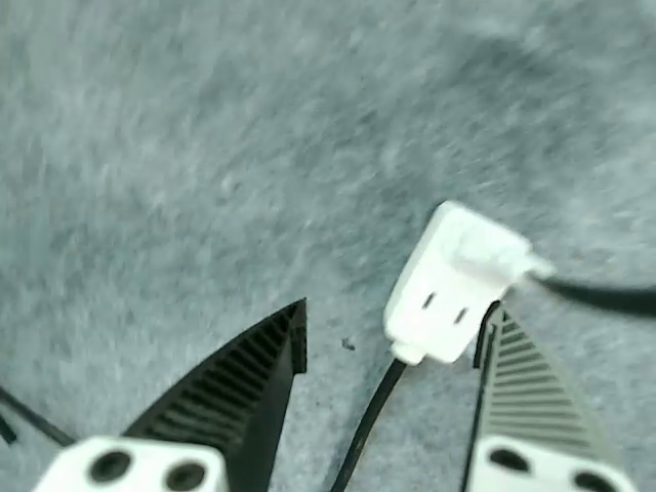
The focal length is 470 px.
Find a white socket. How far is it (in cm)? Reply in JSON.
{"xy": [455, 288], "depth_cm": 15.0}
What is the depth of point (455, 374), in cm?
17.5
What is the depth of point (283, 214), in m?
0.166
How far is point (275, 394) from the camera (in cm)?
10.7
